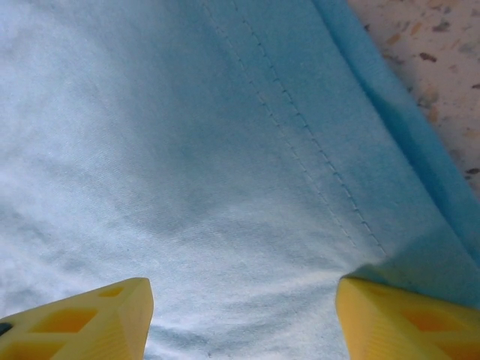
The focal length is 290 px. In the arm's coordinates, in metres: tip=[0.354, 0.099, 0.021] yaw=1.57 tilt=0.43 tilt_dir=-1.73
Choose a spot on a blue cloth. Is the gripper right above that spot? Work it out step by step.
Blue cloth: at (232, 153)
Going straight down, the gripper lands at: (257, 272)
Error right in the image: about -0.009 m
Error up in the image: about 0.042 m
Image right, in the arm's axes = (cos(yaw), sin(yaw)) = (cos(1.57), sin(1.57)) = (0.001, 1.000)
Image up, in the arm's axes = (-sin(yaw), cos(yaw)) = (-1.000, 0.001)
Move = error right * image right + error up * image up = -0.009 * (0.001, 1.000) + 0.042 * (-1.000, 0.001) = (-0.042, -0.009) m
Goal = tip + move = (0.354, 0.099) + (-0.042, -0.009) = (0.312, 0.090) m
Length of the move = sqrt((-0.042)^2 + (-0.009)^2) = 0.043 m
Lined up (within 0.02 m)? 0.043 >= 0.02, so no
